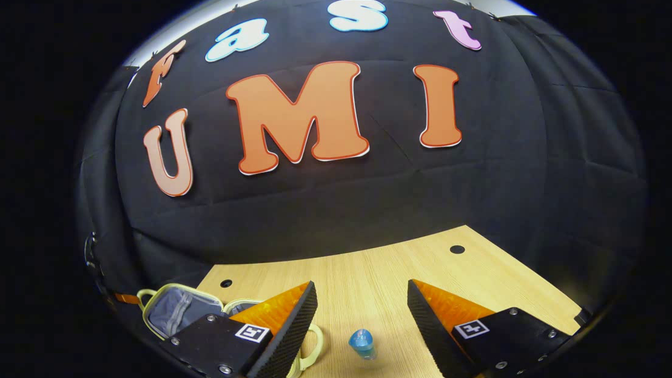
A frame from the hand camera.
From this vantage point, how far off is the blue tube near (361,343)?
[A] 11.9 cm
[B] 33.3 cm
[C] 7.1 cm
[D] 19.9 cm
D
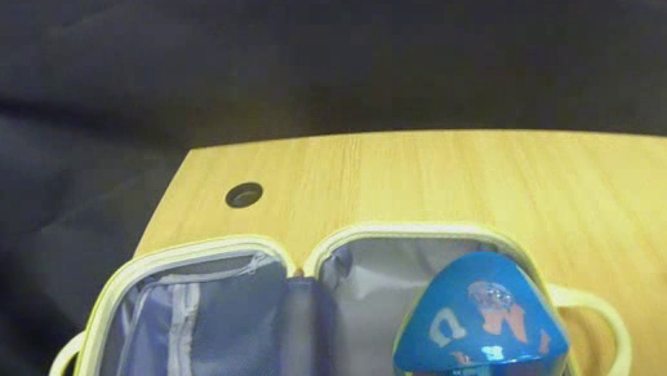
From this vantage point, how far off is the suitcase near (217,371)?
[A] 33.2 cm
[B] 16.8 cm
A
